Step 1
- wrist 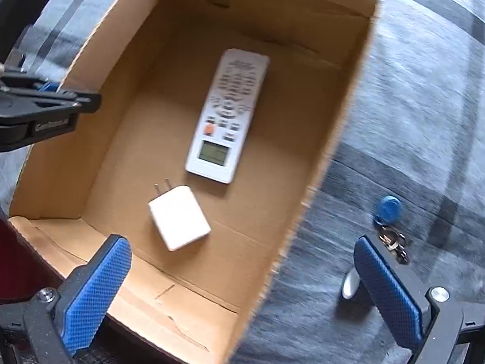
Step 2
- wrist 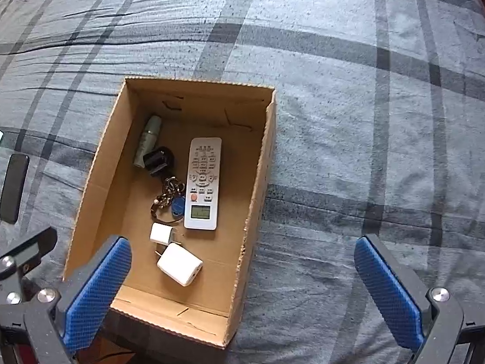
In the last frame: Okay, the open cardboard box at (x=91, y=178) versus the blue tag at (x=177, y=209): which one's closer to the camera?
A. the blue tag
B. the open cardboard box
B. the open cardboard box
